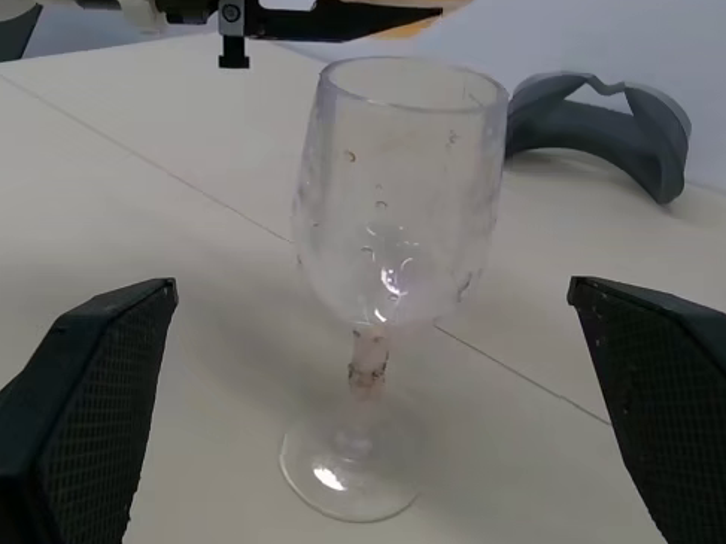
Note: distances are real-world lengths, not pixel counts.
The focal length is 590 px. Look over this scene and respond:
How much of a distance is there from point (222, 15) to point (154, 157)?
1.075ft

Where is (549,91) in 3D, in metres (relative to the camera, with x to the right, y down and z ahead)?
(0.172, -0.168, 0.551)

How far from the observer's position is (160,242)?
1.294 feet

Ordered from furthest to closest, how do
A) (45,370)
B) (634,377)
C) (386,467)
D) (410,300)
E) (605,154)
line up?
(605,154), (386,467), (410,300), (634,377), (45,370)

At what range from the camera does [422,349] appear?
0.340 meters

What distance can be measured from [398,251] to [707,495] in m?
0.130

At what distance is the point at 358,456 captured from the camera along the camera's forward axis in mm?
273

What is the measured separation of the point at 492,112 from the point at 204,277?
23.8 centimetres

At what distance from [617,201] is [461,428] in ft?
1.092

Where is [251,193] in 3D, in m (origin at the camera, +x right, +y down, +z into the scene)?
(-0.091, -0.064, 0.472)

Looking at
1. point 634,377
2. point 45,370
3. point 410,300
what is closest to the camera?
point 45,370

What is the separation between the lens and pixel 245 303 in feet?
1.152

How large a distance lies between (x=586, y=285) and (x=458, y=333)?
25.7 centimetres

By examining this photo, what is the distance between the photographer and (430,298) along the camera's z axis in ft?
0.676

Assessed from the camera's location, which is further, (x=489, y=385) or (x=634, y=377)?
(x=489, y=385)

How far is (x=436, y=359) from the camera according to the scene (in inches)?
13.15

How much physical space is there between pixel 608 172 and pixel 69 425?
61.1cm

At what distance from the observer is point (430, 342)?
13.66 inches

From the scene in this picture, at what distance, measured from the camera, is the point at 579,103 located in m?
0.569

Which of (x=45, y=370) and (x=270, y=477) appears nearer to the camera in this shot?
(x=45, y=370)

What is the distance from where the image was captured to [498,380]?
0.327 meters

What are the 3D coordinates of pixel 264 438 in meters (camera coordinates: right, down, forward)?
(-0.046, 0.077, 0.272)
